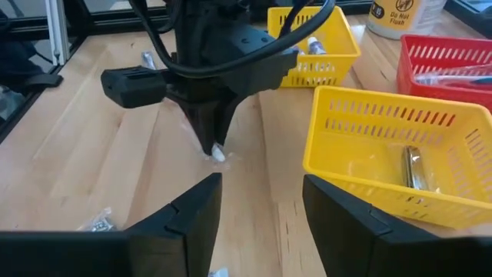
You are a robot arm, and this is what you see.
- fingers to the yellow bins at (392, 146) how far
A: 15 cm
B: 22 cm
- B
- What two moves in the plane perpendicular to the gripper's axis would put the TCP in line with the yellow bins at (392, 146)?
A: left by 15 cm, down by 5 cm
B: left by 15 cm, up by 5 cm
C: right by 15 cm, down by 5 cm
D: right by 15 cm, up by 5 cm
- C
